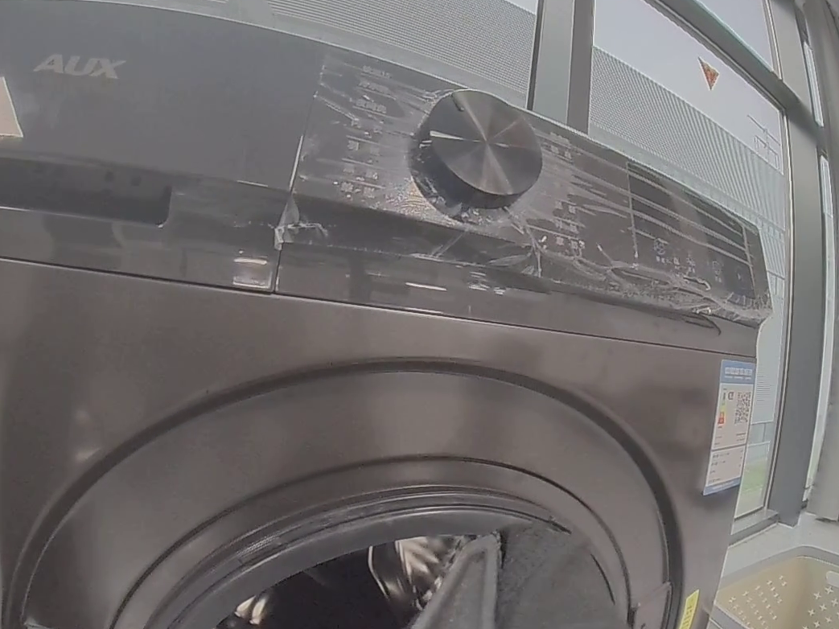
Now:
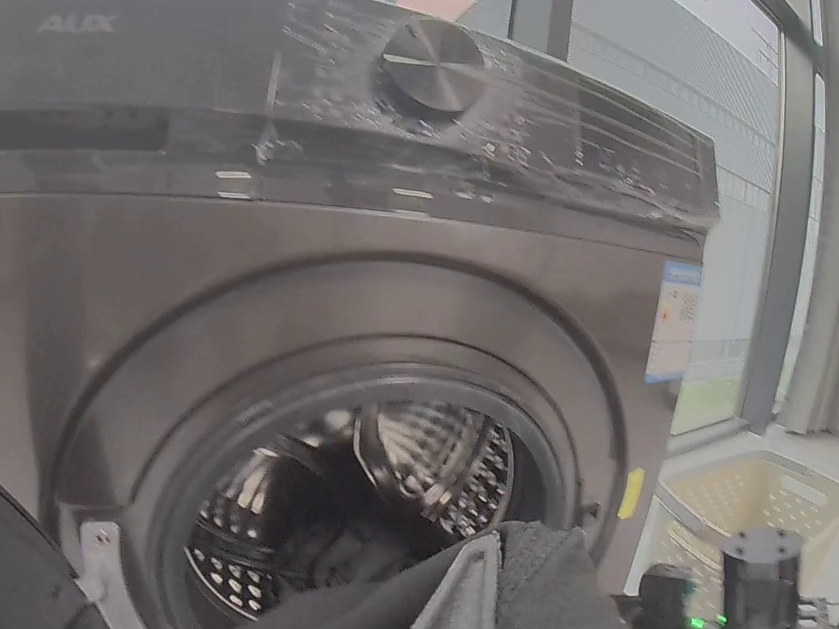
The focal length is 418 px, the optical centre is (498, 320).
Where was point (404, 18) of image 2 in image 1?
[447, 91]
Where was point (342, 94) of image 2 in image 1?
[377, 171]
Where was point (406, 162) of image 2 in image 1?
[448, 254]
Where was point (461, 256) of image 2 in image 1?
[510, 364]
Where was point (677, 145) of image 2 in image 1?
[726, 233]
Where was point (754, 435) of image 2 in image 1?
[785, 526]
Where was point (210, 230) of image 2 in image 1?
[216, 324]
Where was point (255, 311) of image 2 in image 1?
[265, 425]
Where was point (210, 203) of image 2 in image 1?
[223, 293]
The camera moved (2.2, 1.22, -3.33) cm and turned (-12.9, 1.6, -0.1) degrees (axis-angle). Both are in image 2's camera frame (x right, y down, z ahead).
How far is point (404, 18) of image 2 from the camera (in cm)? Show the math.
Same point in image 1: (447, 91)
Lens distortion: too large to triangulate
Depth ≈ 19.9 cm
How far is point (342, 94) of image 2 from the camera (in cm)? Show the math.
Same point in image 1: (377, 171)
Lens distortion: too large to triangulate
Depth ≈ 18.5 cm
